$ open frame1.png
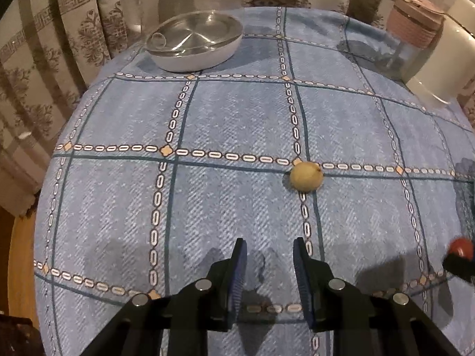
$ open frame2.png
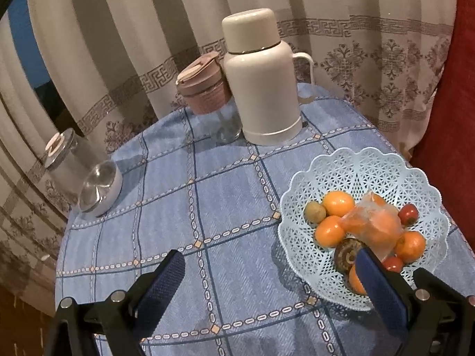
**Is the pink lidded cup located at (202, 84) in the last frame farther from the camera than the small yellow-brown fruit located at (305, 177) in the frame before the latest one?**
Yes

